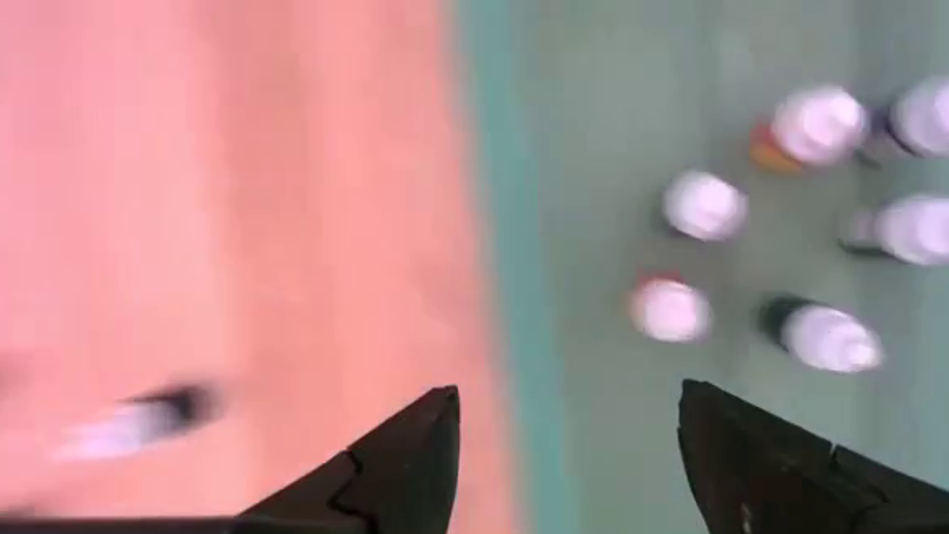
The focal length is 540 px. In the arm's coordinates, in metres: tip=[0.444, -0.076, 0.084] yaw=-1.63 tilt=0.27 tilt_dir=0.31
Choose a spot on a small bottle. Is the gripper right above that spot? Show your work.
Small bottle: pixel (814, 133)
Where the gripper would land: (568, 332)
Error right in the image: about 0.069 m
Error up in the image: about 0.061 m
Image right, in the arm's axes = (cos(yaw), sin(yaw)) = (cos(-1.63), sin(-1.63)) = (-0.059, -0.998)
Image up, in the arm's axes = (-sin(yaw), cos(yaw)) = (0.998, -0.059)
Move = error right * image right + error up * image up = 0.069 * (-0.059, -0.998) + 0.061 * (0.998, -0.059) = (0.057, -0.072) m
New position = tip + move = (0.444, -0.076) + (0.057, -0.072) = (0.501, -0.148) m
Distance to move = sqrt(0.057^2 + (-0.072)^2) = 0.092 m
Lined up (within 0.02 m)? 0.092 >= 0.02, so no
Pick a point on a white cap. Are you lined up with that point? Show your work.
White cap: pixel (706, 207)
Where the gripper would land: (568, 332)
Error right in the image: about 0.040 m
Error up in the image: about 0.041 m
Image right, in the arm's axes = (cos(yaw), sin(yaw)) = (cos(-1.63), sin(-1.63)) = (-0.059, -0.998)
Image up, in the arm's axes = (-sin(yaw), cos(yaw)) = (0.998, -0.059)
Move = error right * image right + error up * image up = 0.040 * (-0.059, -0.998) + 0.041 * (0.998, -0.059) = (0.039, -0.042) m
New position = tip + move = (0.444, -0.076) + (0.039, -0.042) = (0.483, -0.118) m
Distance to move = sqrt(0.039^2 + (-0.042)^2) = 0.057 m
Lined up (within 0.02 m)? 0.057 >= 0.02, so no
